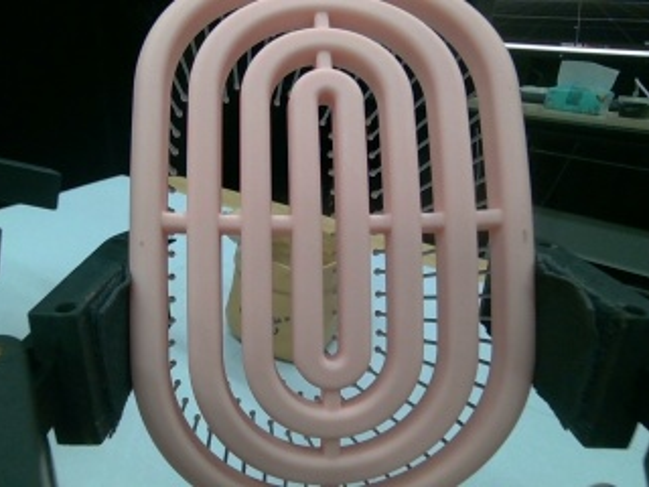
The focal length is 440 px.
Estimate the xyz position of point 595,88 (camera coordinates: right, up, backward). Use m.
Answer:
(0.676, 0.390, -1.160)

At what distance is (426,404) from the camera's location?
0.07 m

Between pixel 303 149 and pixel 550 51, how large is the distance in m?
1.62

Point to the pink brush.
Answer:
(327, 244)

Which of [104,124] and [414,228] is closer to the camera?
[414,228]

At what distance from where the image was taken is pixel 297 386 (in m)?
0.28

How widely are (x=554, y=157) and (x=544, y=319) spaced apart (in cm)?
167.6

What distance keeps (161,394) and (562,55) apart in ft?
5.44

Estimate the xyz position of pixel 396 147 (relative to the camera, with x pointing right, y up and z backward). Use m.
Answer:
(0.013, 0.017, -0.080)

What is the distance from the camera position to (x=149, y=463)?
22.2 cm

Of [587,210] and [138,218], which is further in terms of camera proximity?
[587,210]

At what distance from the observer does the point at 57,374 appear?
5.8cm

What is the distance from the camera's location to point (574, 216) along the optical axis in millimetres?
1563

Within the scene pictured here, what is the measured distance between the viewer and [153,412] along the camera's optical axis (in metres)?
0.07

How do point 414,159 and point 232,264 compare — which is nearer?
point 414,159

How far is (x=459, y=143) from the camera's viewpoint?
3.11 inches

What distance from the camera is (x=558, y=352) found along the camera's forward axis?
2.83 inches

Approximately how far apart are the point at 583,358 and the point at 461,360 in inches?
0.67
